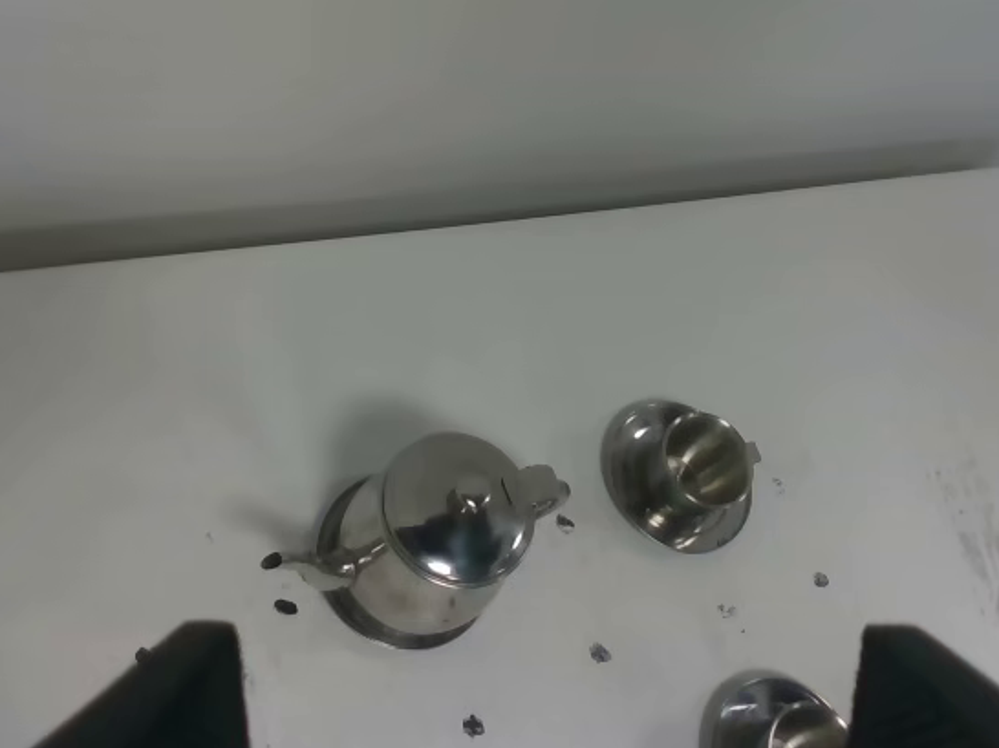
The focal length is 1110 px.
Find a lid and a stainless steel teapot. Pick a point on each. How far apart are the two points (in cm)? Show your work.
Lid: at (456, 511), depth ≈ 47.5 cm
Stainless steel teapot: at (419, 544), depth ≈ 46.9 cm
Gap across the image ≈ 2.0 cm
Depth gap = 47.5 - 46.9 = 0.6 cm
Total distance = √(gap across the image² + depth gap²) = √(2.0² + 0.6²) = 2.1 cm
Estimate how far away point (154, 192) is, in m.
0.639
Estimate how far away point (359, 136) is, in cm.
65.4
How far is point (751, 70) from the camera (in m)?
0.728
